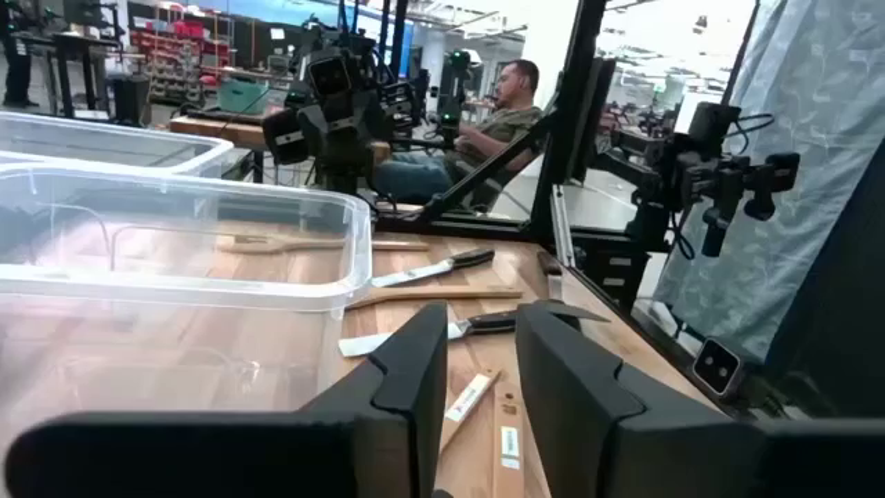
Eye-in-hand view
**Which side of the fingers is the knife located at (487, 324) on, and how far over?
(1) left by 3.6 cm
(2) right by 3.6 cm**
2

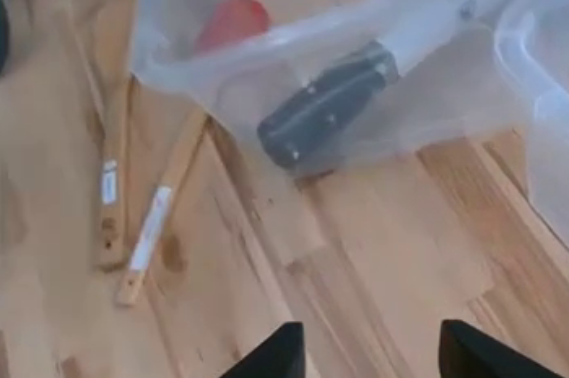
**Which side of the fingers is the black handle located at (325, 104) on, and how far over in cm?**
left by 1.3 cm

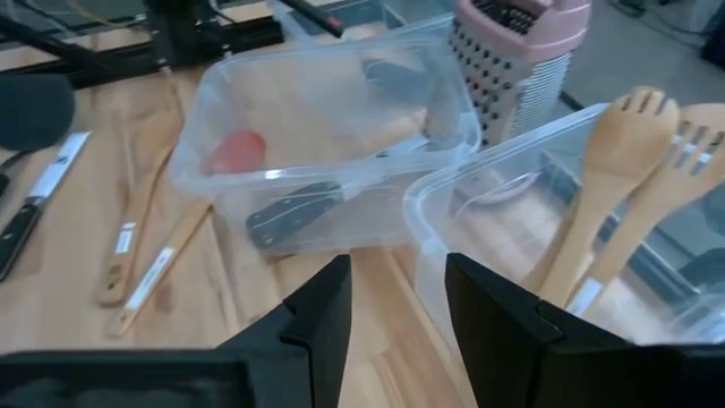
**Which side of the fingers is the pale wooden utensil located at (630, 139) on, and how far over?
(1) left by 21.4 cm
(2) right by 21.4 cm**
2

